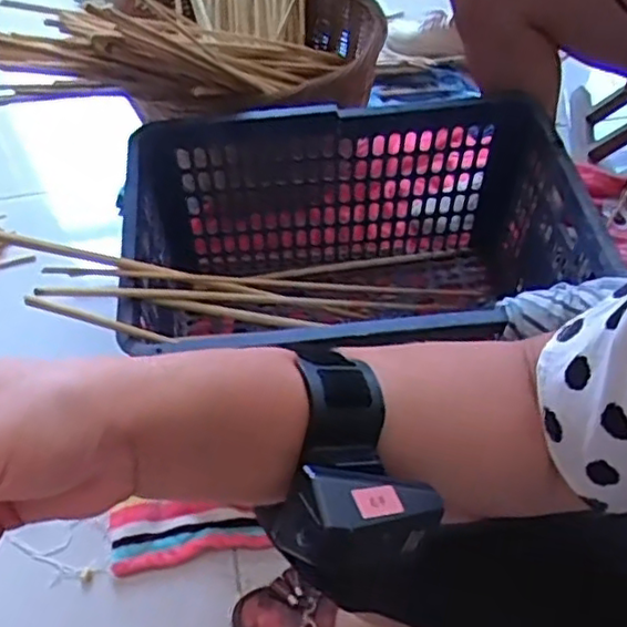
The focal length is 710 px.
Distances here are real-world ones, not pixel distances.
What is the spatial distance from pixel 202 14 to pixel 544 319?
2.422 feet

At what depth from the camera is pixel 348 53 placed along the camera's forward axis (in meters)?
1.134

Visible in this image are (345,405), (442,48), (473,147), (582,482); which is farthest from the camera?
(442,48)

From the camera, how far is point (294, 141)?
85.0 centimetres

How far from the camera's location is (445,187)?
968 mm

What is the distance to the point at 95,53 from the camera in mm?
732

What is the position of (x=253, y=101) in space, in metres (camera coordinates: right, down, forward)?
(-0.074, -0.259, 0.869)

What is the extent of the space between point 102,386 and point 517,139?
736mm

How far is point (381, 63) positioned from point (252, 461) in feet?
3.680

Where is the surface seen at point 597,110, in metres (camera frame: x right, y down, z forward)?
(0.497, -0.355, 1.237)

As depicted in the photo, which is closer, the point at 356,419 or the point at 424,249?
the point at 356,419

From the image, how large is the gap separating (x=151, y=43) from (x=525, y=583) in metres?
0.582

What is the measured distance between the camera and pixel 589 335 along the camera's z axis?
331 millimetres

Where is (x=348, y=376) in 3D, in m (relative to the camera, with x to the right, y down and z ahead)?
(0.015, 0.027, 0.313)

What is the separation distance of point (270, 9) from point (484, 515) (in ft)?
3.061

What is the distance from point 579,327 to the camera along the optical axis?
0.349m

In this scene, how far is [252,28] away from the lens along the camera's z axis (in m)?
1.073

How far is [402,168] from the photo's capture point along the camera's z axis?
0.913m

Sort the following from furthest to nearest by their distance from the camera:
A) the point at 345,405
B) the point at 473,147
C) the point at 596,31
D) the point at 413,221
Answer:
the point at 413,221 → the point at 473,147 → the point at 596,31 → the point at 345,405

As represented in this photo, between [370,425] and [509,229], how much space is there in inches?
28.98

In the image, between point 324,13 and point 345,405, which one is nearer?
point 345,405

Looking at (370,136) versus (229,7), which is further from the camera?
(229,7)

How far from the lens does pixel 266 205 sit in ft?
3.058
